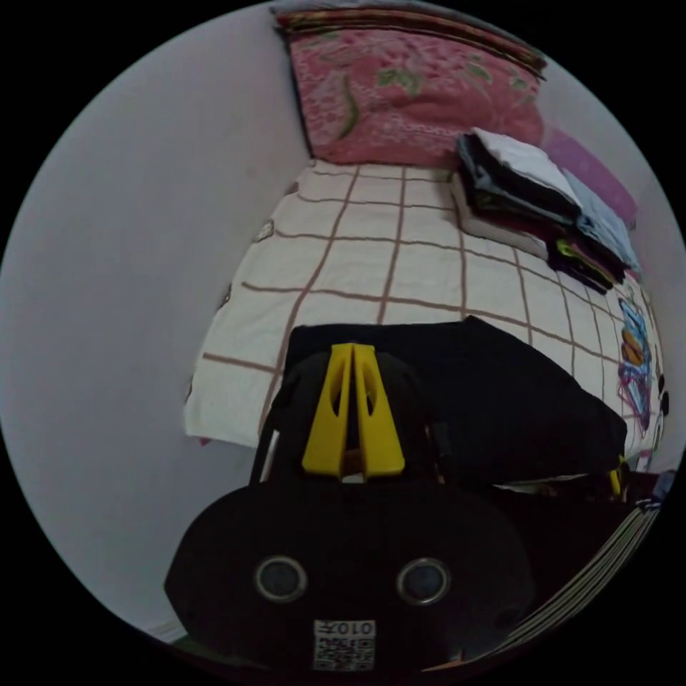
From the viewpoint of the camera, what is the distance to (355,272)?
591 mm

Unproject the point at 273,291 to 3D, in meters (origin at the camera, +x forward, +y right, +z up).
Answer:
(0.589, -0.230, 0.181)

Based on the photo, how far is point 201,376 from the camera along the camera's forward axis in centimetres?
49.7

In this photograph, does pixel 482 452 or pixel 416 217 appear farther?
pixel 416 217

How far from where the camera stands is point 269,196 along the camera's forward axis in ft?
2.05

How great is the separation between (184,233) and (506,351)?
90.1cm

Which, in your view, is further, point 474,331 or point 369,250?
point 369,250

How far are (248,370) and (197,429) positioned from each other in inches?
10.18

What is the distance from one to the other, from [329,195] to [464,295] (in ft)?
2.39

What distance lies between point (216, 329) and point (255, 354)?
0.520ft

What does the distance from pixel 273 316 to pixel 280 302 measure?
0.05m

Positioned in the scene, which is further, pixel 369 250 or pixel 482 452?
pixel 369 250

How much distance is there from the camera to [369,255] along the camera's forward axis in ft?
2.00

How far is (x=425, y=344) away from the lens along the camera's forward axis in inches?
18.33

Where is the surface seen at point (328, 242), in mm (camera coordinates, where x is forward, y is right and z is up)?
(651, -65, 376)

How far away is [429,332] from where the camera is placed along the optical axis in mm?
477

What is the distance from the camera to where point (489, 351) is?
0.43 m

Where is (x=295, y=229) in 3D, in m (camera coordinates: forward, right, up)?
(0.685, -0.199, 0.466)

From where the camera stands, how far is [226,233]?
0.51 m

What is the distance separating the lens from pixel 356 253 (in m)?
0.62

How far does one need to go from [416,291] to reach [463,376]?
268 mm
